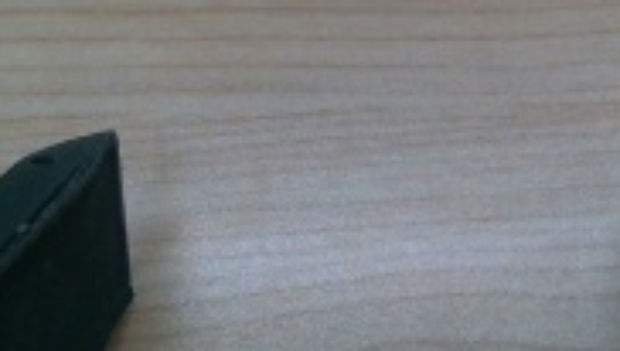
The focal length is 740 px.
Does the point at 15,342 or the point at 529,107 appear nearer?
the point at 15,342

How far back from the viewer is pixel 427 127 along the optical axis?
4.45 inches

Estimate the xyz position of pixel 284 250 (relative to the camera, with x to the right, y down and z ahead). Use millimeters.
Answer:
(-3, 11, 106)

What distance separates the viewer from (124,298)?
0.103 m

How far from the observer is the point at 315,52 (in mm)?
120

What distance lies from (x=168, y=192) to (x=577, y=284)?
6.0 cm

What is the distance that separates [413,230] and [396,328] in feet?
0.047

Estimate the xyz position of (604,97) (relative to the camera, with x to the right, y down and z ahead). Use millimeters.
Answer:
(47, -12, 114)

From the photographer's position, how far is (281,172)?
0.111 meters

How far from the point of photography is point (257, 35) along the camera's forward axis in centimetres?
12.2

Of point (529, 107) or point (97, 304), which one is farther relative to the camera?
point (529, 107)

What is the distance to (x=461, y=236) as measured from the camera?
106 millimetres

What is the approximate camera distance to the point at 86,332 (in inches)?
3.24

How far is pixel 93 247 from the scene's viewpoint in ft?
0.273

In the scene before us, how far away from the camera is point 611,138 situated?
0.363 ft

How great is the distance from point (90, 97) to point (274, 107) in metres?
0.029

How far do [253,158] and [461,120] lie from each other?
0.032m

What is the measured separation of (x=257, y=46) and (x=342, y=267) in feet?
0.131

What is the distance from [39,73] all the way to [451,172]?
6.7cm

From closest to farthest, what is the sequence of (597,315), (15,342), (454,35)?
(15,342)
(597,315)
(454,35)

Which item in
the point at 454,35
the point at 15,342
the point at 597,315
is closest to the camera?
the point at 15,342

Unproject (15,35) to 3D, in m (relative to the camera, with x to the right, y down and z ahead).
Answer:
(-0.049, -0.023, 0.124)
